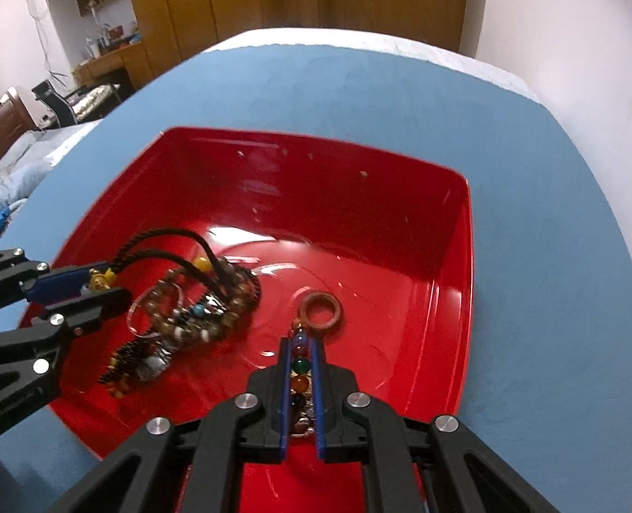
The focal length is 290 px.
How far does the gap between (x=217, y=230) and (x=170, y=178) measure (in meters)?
0.072

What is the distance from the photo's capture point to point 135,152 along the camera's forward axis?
12.57 inches

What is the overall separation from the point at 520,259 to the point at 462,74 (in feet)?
1.838

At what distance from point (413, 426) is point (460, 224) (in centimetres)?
13.3

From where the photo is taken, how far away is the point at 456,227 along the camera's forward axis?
17.5 cm

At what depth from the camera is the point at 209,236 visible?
0.747ft

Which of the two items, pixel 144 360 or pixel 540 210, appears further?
pixel 540 210

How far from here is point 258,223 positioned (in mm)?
234

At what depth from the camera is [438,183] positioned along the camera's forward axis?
180mm

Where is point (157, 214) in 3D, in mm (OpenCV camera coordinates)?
(-144, -40, 231)

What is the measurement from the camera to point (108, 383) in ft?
0.471

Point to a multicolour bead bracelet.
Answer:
(299,365)

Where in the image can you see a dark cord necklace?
(161,253)

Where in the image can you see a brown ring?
[322, 312]

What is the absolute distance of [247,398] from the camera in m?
0.073

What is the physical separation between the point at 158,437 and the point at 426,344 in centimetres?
16.0

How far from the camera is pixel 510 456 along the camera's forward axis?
0.124m

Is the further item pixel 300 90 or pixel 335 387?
pixel 300 90

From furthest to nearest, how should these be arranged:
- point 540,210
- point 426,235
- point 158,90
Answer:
point 158,90 > point 540,210 > point 426,235

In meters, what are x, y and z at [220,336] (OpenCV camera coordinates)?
(-0.059, 0.050, 0.166)
